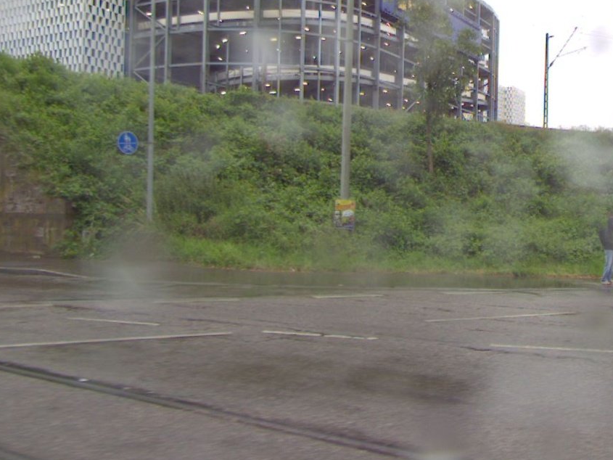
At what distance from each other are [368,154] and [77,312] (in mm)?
19338

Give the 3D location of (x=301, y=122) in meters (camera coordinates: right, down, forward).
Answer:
(-0.14, -4.25, 29.38)

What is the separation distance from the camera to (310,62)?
6653 cm

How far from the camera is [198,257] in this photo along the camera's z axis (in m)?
19.8

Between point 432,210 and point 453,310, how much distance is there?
1181 centimetres

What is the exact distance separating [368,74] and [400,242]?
51400mm

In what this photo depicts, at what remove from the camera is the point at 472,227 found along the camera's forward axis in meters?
21.9

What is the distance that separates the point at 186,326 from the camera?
947 centimetres

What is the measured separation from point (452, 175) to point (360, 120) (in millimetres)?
4987

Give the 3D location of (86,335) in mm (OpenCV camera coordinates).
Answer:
(-2443, 1145, 8483)

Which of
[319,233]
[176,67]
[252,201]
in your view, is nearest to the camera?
[319,233]

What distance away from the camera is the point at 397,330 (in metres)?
9.22

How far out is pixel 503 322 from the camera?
9.86 metres

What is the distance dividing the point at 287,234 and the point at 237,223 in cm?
149

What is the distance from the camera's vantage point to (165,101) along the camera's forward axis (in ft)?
90.8

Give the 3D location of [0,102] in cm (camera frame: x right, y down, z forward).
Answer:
(-971, -396, 2431)

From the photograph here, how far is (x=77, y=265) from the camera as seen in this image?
2072 centimetres

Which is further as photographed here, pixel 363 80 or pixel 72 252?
pixel 363 80

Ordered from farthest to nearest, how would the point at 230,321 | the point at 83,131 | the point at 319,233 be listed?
the point at 83,131, the point at 319,233, the point at 230,321

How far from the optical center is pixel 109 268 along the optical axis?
2117 centimetres

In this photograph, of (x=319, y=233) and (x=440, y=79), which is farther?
(x=440, y=79)

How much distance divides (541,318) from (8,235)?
18279 mm
